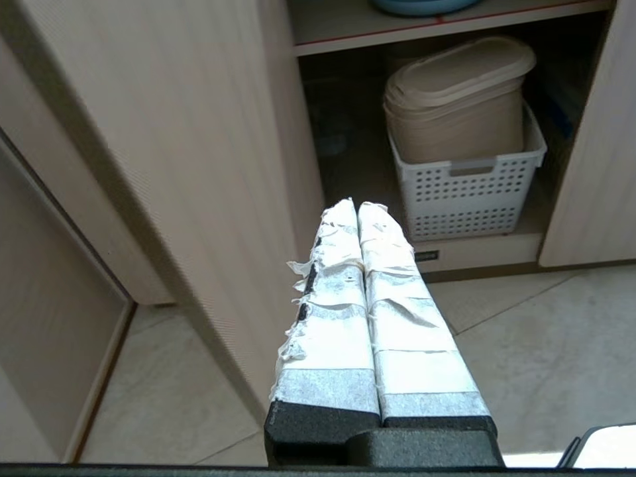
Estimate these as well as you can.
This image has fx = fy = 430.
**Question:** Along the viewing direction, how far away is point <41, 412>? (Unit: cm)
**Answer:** I'd estimate 68.9 centimeters.

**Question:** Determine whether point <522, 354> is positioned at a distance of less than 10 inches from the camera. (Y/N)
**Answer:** N

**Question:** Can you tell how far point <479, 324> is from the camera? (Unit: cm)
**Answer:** Approximately 82.4 centimeters.

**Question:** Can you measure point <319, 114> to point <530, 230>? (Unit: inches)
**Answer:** I'd say 25.9 inches.

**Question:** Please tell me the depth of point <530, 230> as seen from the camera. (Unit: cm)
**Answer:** It's about 84.4 centimeters away.

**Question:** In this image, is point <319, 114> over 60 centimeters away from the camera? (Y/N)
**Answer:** Y

